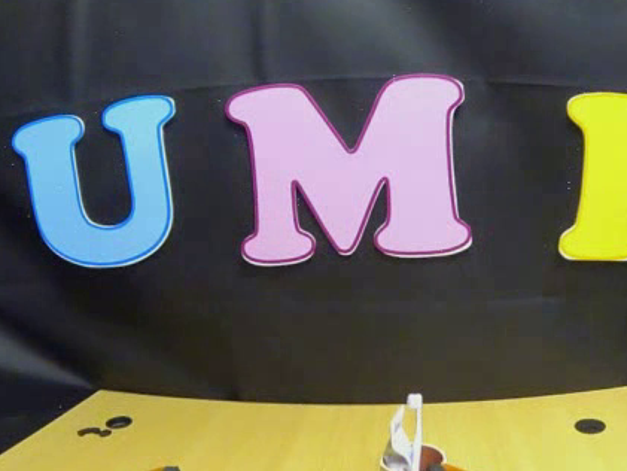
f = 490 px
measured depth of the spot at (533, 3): 63.6 cm
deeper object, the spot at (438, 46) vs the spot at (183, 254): the spot at (183, 254)
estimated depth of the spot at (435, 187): 71.0 cm
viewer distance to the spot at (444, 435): 68.1 cm
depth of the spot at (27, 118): 74.8 cm
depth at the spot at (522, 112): 67.6 cm
